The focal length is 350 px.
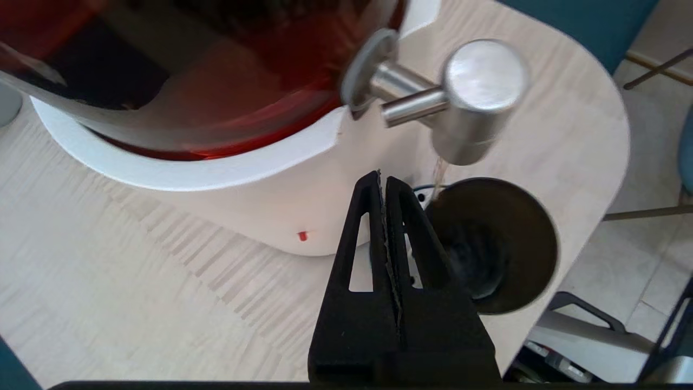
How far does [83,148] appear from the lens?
141 mm

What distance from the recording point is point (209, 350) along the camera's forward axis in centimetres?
35.3

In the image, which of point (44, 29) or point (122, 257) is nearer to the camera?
point (44, 29)

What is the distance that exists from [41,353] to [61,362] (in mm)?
27

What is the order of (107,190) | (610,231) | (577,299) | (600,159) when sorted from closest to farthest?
(600,159), (107,190), (577,299), (610,231)

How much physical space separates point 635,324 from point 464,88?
3.761 ft

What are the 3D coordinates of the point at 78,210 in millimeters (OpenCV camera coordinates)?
(-327, 12, 428)

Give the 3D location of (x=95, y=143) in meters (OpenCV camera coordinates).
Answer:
(-0.101, -0.023, 0.140)

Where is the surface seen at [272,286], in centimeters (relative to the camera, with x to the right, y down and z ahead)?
(-7.7, 8.9, 36.3)

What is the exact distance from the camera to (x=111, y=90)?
4.08 inches

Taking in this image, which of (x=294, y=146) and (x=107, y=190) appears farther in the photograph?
(x=107, y=190)

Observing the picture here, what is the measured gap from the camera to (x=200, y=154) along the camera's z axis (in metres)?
0.131

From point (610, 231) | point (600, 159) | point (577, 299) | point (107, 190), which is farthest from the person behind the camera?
point (610, 231)

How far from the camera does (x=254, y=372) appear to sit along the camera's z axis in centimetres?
34.0

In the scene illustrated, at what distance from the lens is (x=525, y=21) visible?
16.31 inches

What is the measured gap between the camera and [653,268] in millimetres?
945

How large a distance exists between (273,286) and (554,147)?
1.069ft

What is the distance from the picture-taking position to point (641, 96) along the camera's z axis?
1.065 meters

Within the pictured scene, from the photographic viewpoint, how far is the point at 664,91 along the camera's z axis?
41.67 inches

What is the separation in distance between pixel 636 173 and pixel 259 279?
114.5 centimetres

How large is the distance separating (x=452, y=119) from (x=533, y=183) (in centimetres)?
29.4

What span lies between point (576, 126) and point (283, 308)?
358 millimetres

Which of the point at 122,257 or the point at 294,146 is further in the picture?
the point at 122,257
